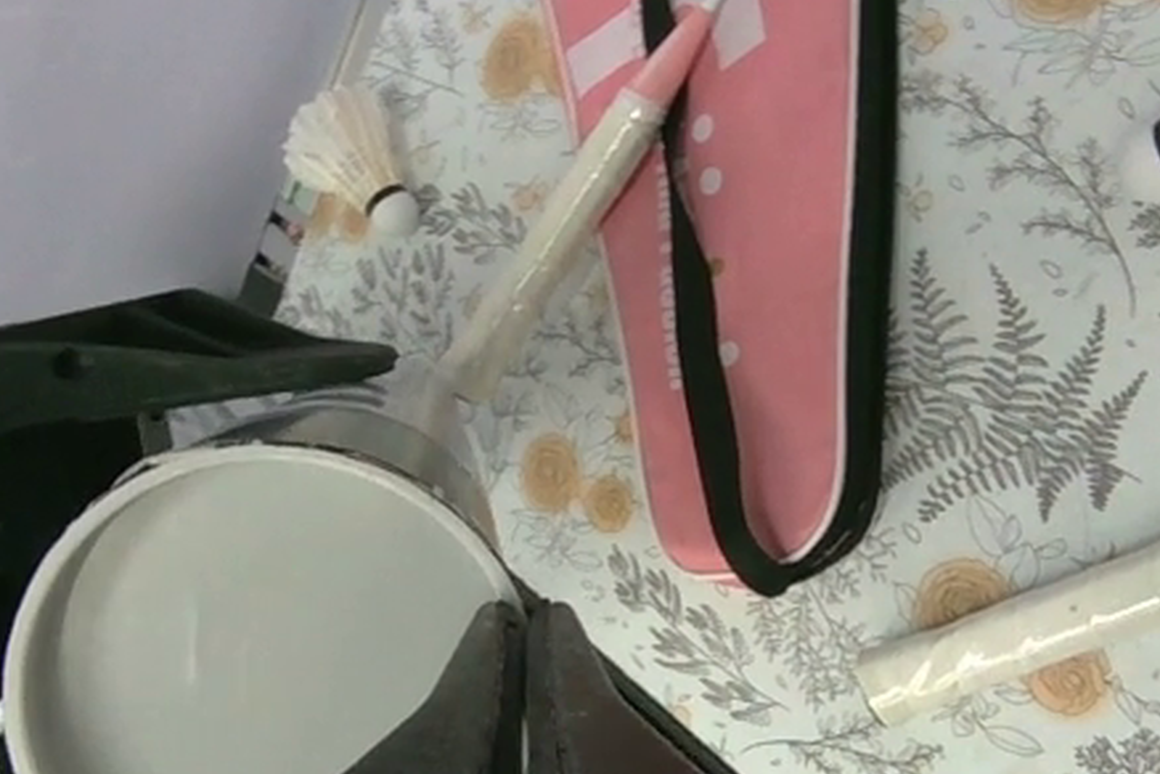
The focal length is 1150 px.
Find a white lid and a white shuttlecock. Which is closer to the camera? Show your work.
White lid: pixel (255, 597), depth ≈ 15.5 cm
White shuttlecock: pixel (340, 157), depth ≈ 63.2 cm
Depths: 15.5 < 63.2
Answer: white lid
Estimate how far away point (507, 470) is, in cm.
58.9
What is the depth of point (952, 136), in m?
0.44
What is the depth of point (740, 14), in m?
0.49
